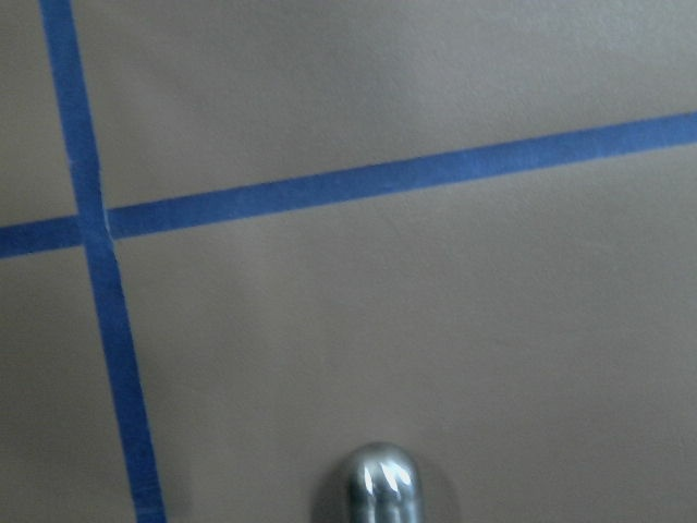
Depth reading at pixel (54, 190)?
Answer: about 15.8 cm
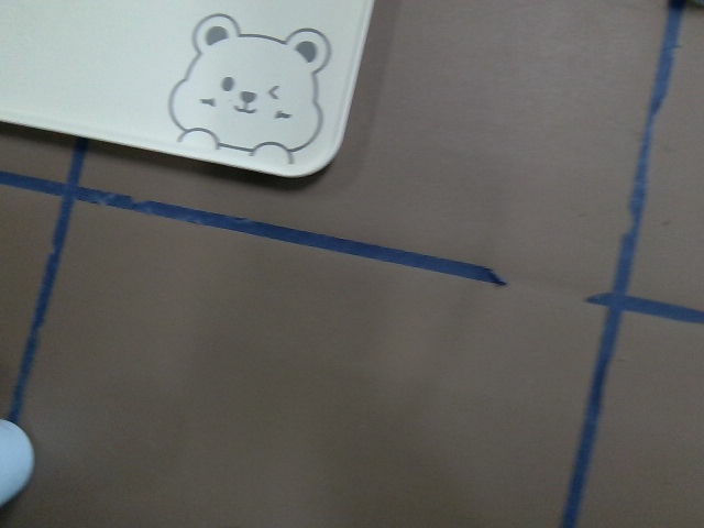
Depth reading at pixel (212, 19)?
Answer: about 37.1 cm
